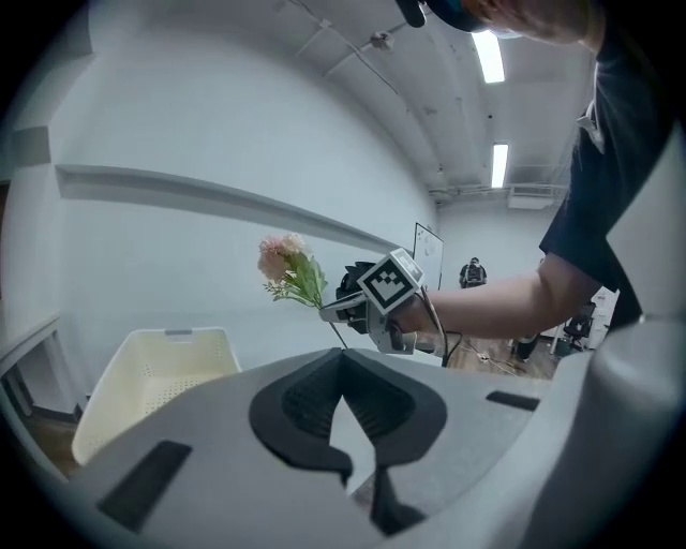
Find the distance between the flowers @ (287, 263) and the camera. The camera is 27.4 centimeters from the flowers @ (287, 263).
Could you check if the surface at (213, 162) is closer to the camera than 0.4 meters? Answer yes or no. No.
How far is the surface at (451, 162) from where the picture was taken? It's about 236.1 centimeters away.
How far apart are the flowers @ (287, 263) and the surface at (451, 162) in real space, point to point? That's roughly 363.1 centimeters.
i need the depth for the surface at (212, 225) Its depth is about 81.9 centimeters.
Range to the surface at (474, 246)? 322.3 centimeters.
